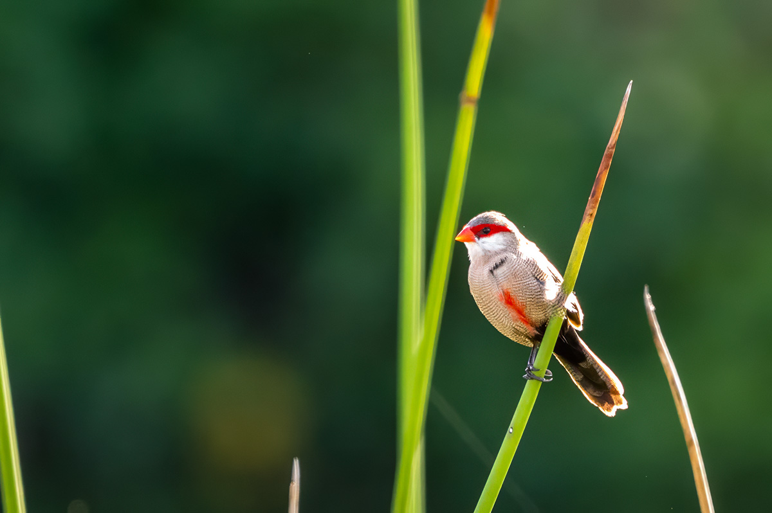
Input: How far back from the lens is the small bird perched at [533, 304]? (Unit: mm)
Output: 427 mm or so.
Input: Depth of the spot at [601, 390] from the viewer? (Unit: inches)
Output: The depth is 16.9 in.
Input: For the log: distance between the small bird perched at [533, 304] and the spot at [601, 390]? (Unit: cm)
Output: Somewhere around 4.4 cm.
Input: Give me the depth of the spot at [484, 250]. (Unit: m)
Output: Around 0.454 m.
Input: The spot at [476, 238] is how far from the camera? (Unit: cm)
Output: Roughly 46.3 cm.
